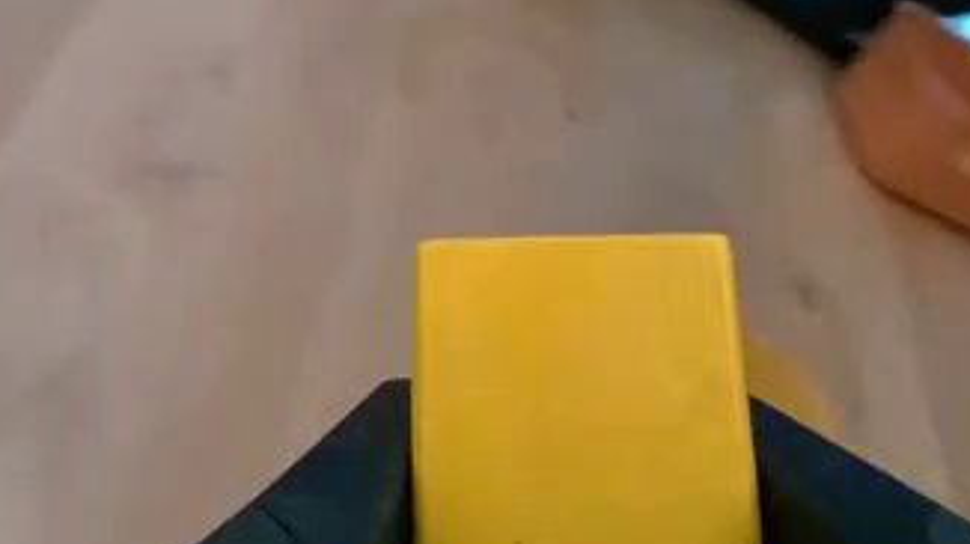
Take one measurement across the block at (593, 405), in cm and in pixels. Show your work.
True size ≈ 3.0 cm
Opposite edges: (415, 409), (745, 403)
Size in the image = √((745 − 415)² + (409 − 403)²) = 330 px
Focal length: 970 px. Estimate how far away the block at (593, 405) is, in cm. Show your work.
Depth = focal length × true size ÷ size in the image = 970 × 3.0 ÷ 330 = 8.8 cm
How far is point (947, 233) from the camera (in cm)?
54.4
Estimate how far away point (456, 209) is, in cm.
33.0
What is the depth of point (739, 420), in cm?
8.7
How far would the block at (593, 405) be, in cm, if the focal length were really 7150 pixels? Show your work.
Depth = focal length × true size ÷ size in the image = 7150 × 3.0 ÷ 330 = 65.0 cm
